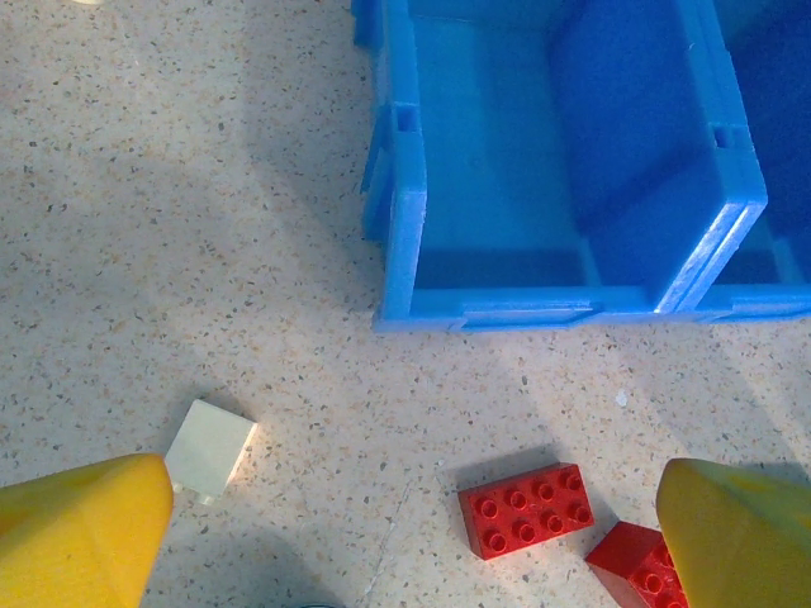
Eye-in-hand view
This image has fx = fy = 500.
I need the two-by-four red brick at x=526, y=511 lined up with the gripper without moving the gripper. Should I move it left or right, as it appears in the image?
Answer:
Left.
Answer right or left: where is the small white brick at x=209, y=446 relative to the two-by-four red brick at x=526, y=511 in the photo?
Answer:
Left.
